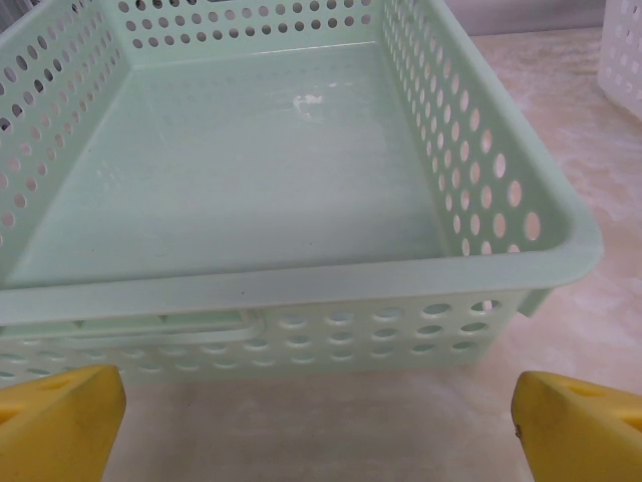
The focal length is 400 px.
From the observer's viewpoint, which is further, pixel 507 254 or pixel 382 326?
pixel 382 326

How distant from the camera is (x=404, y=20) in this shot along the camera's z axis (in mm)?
263

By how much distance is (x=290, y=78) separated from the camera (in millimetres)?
329

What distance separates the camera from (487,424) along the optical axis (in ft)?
0.483

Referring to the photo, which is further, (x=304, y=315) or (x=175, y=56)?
(x=175, y=56)

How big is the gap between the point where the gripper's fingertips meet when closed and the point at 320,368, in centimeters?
6.4

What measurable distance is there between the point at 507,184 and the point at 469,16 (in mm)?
327

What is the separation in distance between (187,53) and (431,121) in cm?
25.4

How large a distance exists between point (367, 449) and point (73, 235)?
0.199 m

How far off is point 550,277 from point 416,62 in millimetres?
189

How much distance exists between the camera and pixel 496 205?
14.4cm

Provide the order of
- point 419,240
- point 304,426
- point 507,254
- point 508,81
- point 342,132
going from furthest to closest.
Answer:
point 508,81, point 342,132, point 419,240, point 304,426, point 507,254

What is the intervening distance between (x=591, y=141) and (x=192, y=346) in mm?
267

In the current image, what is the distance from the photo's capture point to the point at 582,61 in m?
0.316

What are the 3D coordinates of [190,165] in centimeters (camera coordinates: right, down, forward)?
(-8.3, -5.3, 26.4)

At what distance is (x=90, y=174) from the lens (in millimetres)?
267

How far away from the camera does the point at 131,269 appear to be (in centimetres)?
20.9

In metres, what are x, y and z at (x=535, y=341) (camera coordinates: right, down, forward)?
(0.094, 0.041, 0.166)

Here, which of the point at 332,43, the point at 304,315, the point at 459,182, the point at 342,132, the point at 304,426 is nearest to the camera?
the point at 304,315

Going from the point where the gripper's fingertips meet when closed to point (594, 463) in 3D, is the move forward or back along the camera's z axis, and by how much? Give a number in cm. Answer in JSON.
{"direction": "back", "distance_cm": 2.5}

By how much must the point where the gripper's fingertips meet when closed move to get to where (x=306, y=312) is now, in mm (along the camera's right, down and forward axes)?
(-3, -14, 22)

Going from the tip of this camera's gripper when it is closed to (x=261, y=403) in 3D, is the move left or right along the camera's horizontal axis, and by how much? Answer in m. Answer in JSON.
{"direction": "left", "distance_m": 0.022}

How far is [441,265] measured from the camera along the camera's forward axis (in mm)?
96

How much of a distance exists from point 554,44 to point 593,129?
0.127 m

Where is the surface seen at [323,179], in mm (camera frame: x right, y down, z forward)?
(6, -40, 243)

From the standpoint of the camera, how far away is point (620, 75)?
258 mm

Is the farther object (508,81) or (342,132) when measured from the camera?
(508,81)
